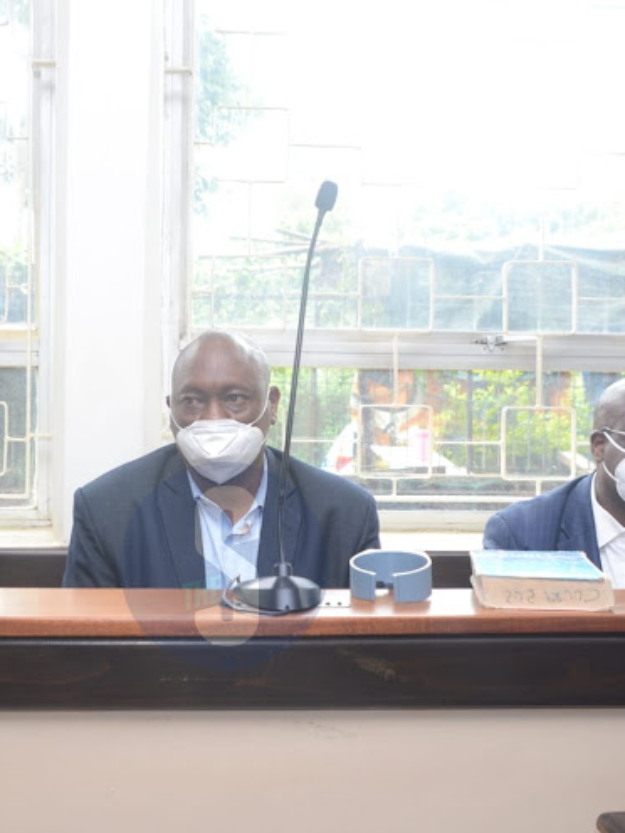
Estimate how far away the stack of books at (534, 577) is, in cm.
113.3
